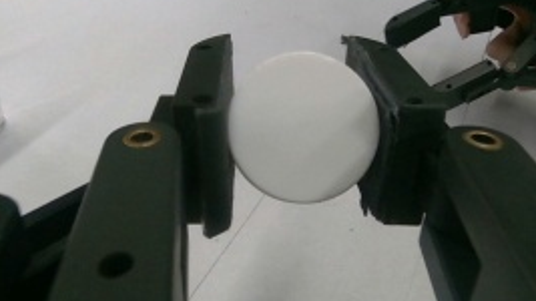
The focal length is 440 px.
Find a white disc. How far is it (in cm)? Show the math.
Location: (304, 125)
Opposite edges: (304, 53), (304, 201)
Size in pixels = 201 - 53 = 148 px
Physical size ≈ 3.2 cm
Distance from the camera = focal length * physical size / size in pixels = 440 * 3.2 / 148 = 9.5 cm
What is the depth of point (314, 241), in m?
0.236
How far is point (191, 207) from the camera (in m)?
0.089
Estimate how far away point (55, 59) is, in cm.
28.7
